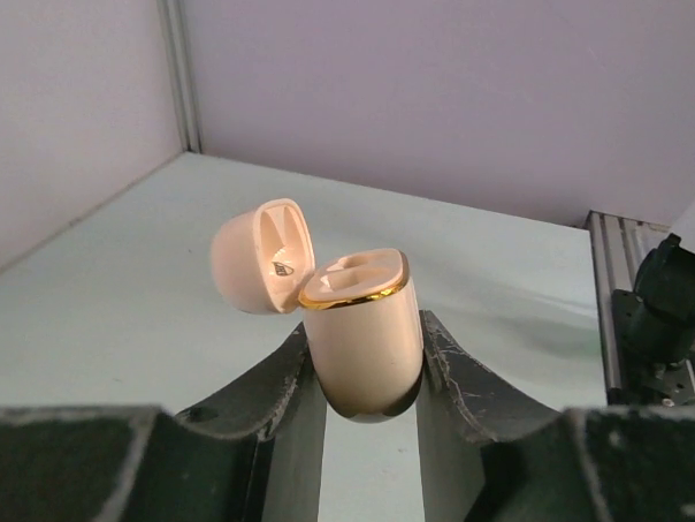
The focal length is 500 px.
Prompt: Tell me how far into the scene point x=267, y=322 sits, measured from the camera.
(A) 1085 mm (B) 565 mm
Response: B

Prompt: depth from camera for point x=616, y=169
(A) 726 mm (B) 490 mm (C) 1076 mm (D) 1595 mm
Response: A

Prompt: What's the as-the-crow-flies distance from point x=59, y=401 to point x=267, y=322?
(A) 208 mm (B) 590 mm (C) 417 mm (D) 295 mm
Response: A

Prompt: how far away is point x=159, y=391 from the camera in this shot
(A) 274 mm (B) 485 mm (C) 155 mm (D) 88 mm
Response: B

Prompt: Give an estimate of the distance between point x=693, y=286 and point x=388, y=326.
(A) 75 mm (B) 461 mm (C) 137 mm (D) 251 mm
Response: B

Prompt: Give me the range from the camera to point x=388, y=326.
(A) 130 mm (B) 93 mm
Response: B

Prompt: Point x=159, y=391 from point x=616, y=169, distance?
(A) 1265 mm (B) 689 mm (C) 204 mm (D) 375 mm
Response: B

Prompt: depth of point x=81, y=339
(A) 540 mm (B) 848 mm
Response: A

